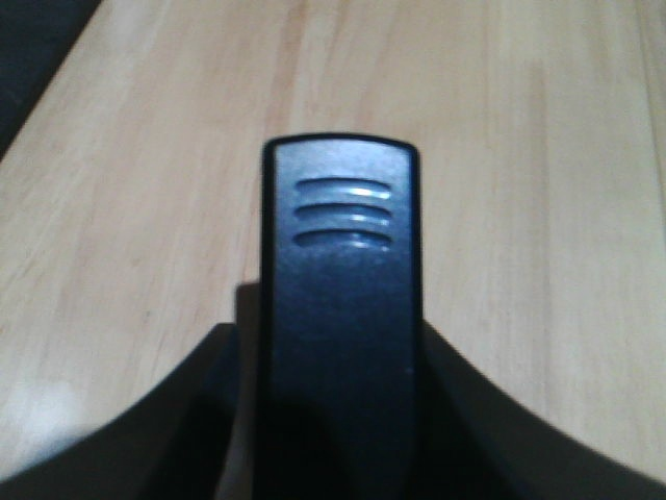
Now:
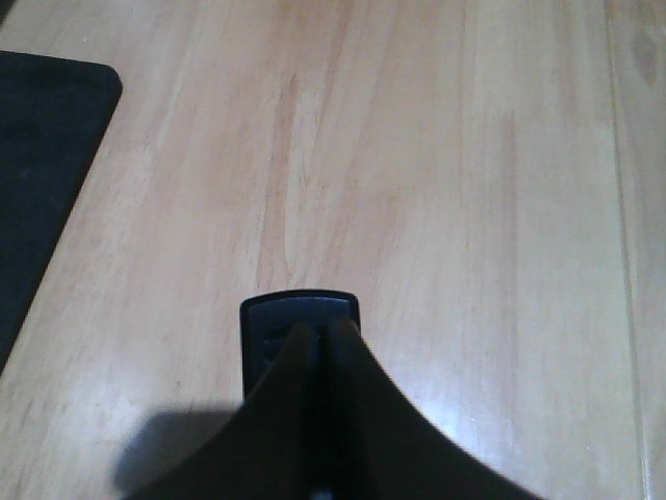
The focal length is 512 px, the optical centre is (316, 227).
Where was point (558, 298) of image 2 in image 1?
[593, 252]
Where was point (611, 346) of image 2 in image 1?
[651, 307]
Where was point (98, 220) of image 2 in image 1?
[63, 125]
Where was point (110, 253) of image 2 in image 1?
[75, 162]
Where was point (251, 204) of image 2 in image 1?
[249, 126]
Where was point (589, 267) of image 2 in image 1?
[626, 223]
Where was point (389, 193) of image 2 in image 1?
[408, 128]
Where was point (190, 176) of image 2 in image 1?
[179, 89]
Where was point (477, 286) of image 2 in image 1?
[504, 234]
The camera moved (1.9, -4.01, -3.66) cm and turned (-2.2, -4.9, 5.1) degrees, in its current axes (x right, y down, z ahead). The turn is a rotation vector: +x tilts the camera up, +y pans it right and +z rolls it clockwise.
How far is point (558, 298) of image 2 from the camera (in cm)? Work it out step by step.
Same point in image 1: (593, 252)
Lens distortion: small
Corrected for the turn = (593, 252) rotated by (2.2, 4.9, -5.1) degrees = (653, 205)
Disparity in x = 653 − 558 = 95 px
Pixels from centre = 653 − 316 = 337 px
Depth = (focal length × move right − pixels from centre × move ahead) / disparity = (512 × 1.9 − 337 × (-3.66)) / 95 = (972.8 − (-1233.42)) / 95 = 2206.22 / 95 = 23.2 cm
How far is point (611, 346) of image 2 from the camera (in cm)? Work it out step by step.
Same point in image 1: (651, 307)
Lens distortion: small
Corrected for the turn = (651, 307) rotated by (2.2, 4.9, -5.1) degrees = (721, 258)
Disparity in x = 721 − 611 = 110 px
Pixels from centre = 721 − 316 = 405 px
Depth = (focal length × move right − pixels from centre × move ahead) / disparity = (512 × 1.9 − 405 × (-3.66)) / 110 = (972.8 − (-1482.3)) / 110 = 2455.1 / 110 = 22.3 cm
